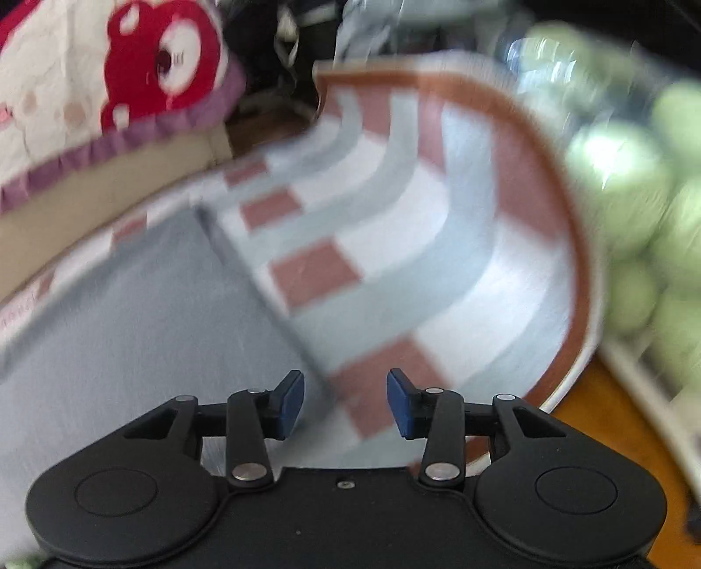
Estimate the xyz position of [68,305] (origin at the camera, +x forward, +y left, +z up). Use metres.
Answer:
(0.290, 0.332, 0.001)

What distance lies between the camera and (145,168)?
16.18 inches

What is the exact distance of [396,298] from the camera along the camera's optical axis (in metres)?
0.24

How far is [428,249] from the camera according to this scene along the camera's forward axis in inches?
10.43

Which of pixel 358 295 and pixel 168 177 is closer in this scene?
pixel 358 295

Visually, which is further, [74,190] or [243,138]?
[243,138]

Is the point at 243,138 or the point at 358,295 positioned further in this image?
the point at 243,138

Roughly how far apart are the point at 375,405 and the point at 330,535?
0.15 metres

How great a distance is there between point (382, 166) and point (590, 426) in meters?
0.32

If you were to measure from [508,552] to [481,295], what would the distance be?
8.24 inches

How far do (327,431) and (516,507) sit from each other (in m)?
0.15

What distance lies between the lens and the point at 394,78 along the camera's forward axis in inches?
10.64

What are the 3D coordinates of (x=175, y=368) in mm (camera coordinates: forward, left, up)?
(226, 130, -48)

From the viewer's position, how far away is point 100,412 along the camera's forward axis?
20.6 cm

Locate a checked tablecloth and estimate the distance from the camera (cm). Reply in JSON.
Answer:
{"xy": [394, 245], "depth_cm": 27.9}

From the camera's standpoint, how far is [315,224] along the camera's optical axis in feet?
1.03

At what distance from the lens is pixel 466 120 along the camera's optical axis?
0.20 meters

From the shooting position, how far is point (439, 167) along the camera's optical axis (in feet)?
0.86
